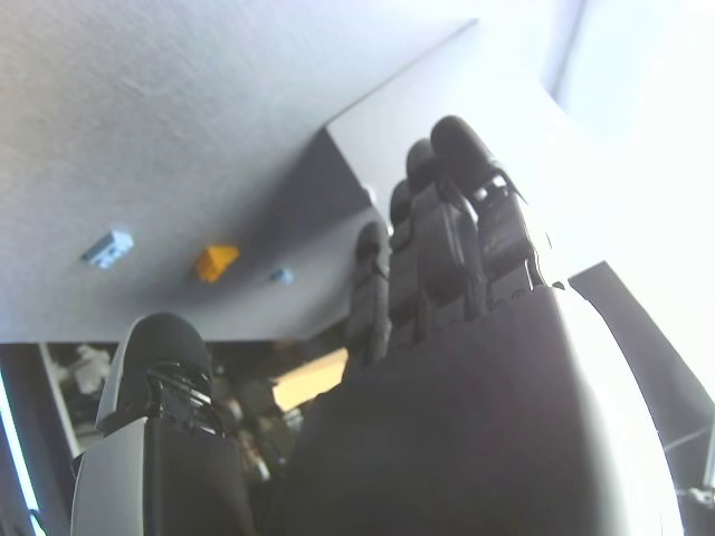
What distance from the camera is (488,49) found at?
0.882ft

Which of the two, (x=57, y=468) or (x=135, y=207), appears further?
(x=57, y=468)

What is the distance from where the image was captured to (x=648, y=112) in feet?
1.139

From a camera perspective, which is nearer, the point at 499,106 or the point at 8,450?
the point at 499,106

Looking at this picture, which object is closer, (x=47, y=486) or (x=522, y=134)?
(x=522, y=134)

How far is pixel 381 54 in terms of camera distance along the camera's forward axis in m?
0.259

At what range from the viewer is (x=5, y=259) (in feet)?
0.814

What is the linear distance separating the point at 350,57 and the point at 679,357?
60.8 centimetres

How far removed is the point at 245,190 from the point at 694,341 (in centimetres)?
60.6

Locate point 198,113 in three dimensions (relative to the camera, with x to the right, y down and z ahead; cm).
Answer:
(-11.4, -10.7, 22.7)

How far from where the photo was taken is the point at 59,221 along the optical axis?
0.803ft

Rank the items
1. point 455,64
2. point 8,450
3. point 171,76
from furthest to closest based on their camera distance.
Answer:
point 8,450, point 455,64, point 171,76

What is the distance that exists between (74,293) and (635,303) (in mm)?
714

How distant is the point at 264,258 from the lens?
44.1 cm

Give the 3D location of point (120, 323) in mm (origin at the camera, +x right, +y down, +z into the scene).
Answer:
(-290, 42, 406)

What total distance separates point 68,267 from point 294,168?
19.6 cm

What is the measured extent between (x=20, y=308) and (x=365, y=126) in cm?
32.3

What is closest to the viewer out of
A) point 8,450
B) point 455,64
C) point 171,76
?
point 171,76

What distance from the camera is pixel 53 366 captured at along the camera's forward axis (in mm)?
577

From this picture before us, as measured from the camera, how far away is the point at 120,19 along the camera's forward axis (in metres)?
0.163

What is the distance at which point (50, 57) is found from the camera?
16.1cm

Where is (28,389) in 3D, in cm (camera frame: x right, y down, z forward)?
(-51.7, 15.2, 52.4)

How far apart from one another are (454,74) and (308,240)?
0.849 ft
